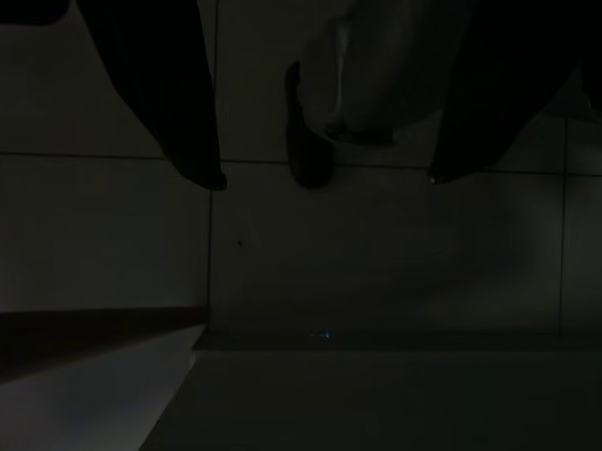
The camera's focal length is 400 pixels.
the point at x=442, y=130 depth (from camera) (centimetres): 9.5
the point at x=181, y=307 depth (centimetres): 57.0
distance from camera to the point at x=220, y=319 (centimetres): 62.4
